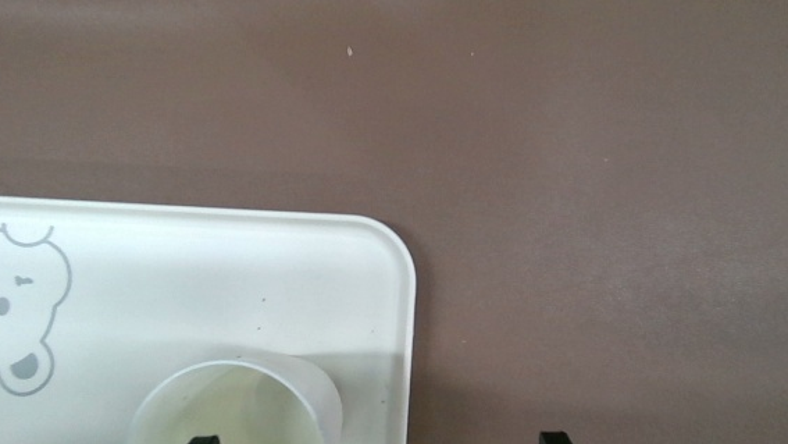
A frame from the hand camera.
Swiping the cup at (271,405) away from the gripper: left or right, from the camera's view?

Left.

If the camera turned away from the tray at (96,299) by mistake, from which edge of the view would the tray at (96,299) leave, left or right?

Left.

